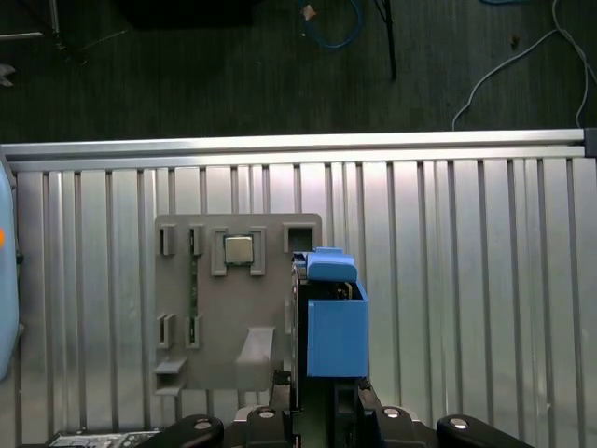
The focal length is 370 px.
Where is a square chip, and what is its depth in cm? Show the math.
Position in the image: (240, 250)
Edges: (237, 235), (239, 264)
Size in the image = sqrt((239 - 237)^2 + (264 - 235)^2) = 29 px
Actual size ≈ 3.5 cm
Distance from the camera = focal length * actual size / size in the image = 370 * 3.5 / 29 = 44.7 cm
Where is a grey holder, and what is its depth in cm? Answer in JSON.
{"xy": [234, 327], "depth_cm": 45.4}
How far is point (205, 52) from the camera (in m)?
1.274
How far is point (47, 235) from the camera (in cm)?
45.6
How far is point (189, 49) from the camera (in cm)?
127.3
